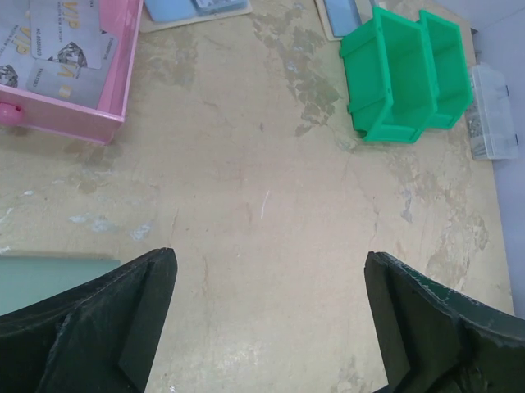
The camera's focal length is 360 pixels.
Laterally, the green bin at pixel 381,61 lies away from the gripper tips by 13.5 cm to the right.
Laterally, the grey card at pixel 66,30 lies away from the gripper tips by 19.5 cm to the left.
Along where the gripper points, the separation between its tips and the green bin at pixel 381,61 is 38.2 cm.
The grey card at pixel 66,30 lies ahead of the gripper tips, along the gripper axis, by 24.7 cm.
